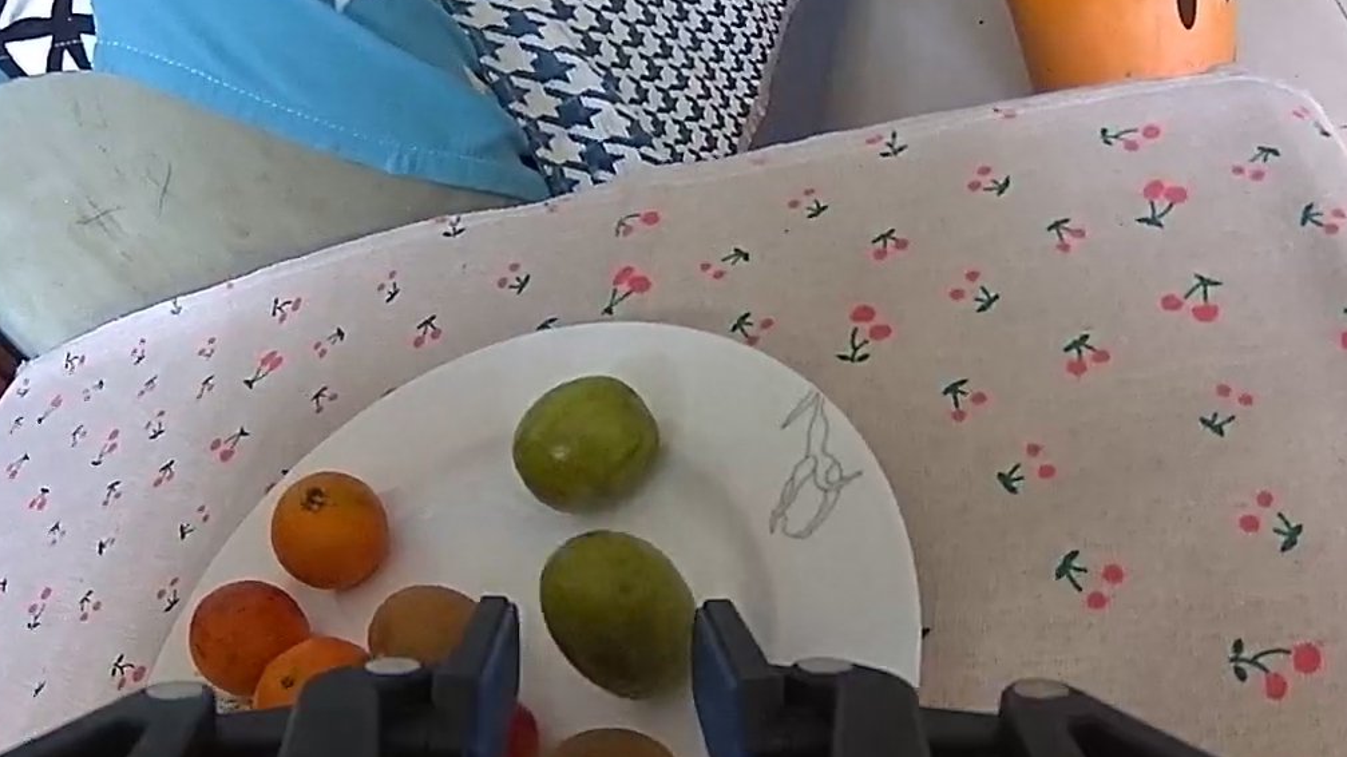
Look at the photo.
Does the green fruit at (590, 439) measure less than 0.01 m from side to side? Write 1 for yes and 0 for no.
0
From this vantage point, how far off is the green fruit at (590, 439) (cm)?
21.9 cm
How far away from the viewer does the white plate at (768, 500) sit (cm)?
20.8 cm
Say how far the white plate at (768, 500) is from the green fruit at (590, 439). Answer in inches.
1.6 in
